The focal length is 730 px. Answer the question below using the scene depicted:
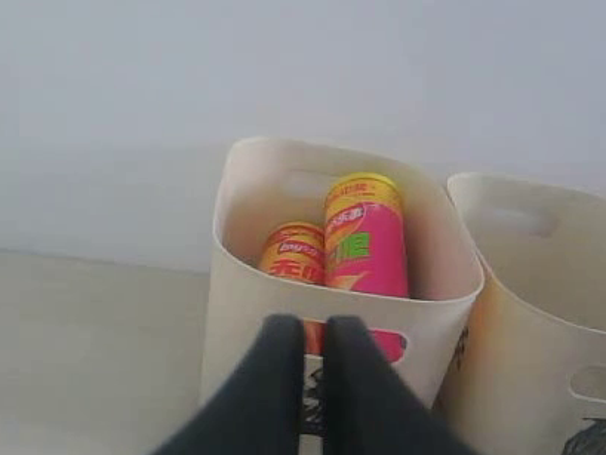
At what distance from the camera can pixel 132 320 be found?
0.61m

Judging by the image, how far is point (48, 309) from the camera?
60.5 cm

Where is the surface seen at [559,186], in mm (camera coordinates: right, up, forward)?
(226, 37, 639)

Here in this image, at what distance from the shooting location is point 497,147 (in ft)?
2.10

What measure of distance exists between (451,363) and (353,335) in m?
0.43

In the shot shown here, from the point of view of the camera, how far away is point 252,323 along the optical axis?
43.3 centimetres

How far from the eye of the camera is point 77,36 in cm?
58.8

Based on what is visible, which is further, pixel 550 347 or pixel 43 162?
pixel 43 162

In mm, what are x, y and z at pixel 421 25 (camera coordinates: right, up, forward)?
(96, 164, 584)

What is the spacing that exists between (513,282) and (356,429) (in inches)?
25.20

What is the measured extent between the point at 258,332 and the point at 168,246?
0.871 feet

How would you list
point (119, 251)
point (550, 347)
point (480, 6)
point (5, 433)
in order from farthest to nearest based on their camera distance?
point (119, 251) → point (480, 6) → point (5, 433) → point (550, 347)

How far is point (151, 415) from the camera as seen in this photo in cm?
51.3

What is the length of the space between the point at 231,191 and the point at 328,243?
87 mm

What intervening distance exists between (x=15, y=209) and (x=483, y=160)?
419mm

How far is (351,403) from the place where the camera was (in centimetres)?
8.6

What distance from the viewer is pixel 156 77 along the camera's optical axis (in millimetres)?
605

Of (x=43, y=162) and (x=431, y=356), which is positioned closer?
(x=431, y=356)

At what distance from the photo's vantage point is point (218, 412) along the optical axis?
8.4 centimetres

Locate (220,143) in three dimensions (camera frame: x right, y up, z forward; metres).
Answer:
(-0.072, 0.074, 0.633)

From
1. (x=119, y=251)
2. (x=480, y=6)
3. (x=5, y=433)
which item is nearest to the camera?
(x=5, y=433)

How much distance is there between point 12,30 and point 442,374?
1.388ft

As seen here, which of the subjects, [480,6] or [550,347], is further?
[480,6]
